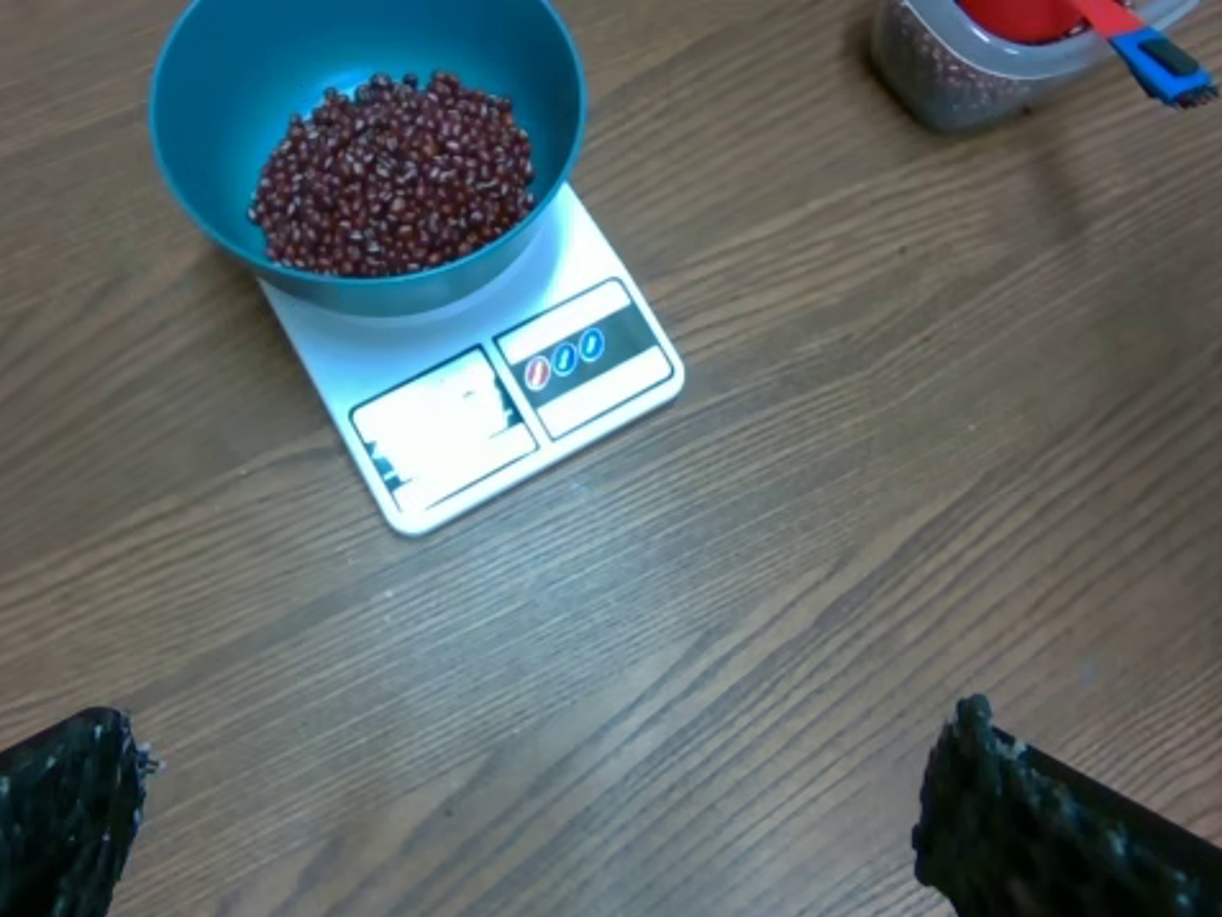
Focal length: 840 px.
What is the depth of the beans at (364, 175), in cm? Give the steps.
Actual span ≈ 12.1 cm
Endpoints: (260, 181), (532, 168)
Span in the image = √((532 − 260)² + (181 − 168)²) = 272 px
Depth = focal length × actual span / span in the image = 840 × 12.1 / 272 = 37.4 cm
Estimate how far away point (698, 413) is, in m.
0.396
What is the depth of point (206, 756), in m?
0.341
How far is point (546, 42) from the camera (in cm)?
34.4
